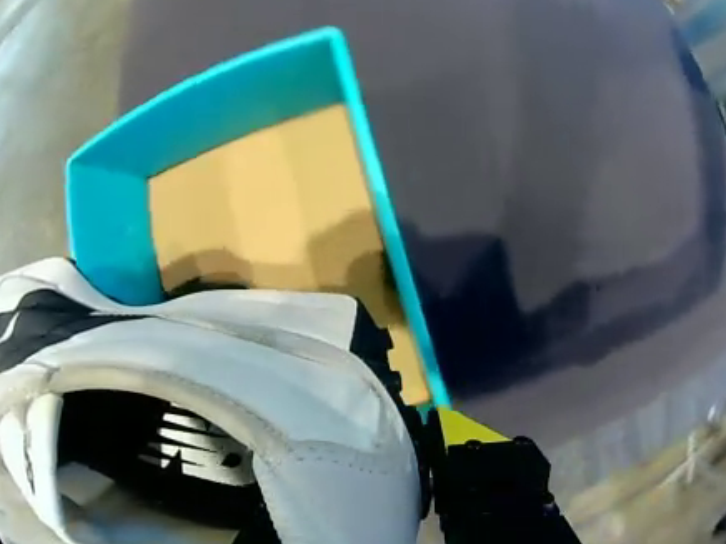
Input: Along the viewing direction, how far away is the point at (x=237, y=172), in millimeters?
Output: 380 millimetres
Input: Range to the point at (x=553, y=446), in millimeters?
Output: 373 millimetres
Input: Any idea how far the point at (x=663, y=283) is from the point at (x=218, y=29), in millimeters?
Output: 722 millimetres
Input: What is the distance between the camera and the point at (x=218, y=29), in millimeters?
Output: 383 millimetres
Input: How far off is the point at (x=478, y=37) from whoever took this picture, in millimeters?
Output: 362 millimetres
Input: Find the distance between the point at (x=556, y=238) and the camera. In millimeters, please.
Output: 364 millimetres
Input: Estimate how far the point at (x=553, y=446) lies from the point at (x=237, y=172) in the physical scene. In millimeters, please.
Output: 524 millimetres
